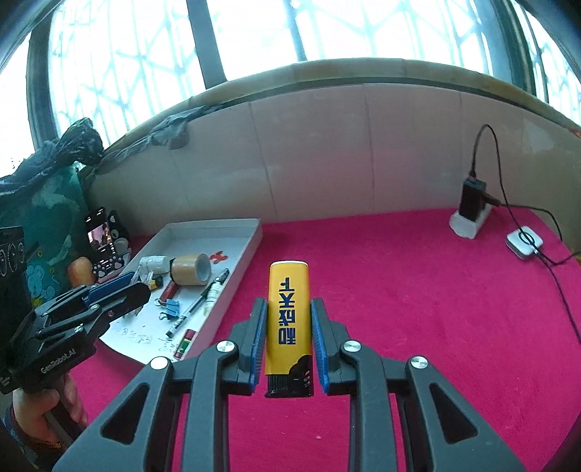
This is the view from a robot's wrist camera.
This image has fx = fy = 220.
distance from camera to the point at [268, 208] in metres? Number only.

0.448

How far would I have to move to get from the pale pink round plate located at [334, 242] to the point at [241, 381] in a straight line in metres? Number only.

no pale pink round plate visible

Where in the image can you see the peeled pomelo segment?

not in the image

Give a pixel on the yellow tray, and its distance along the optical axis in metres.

not in view

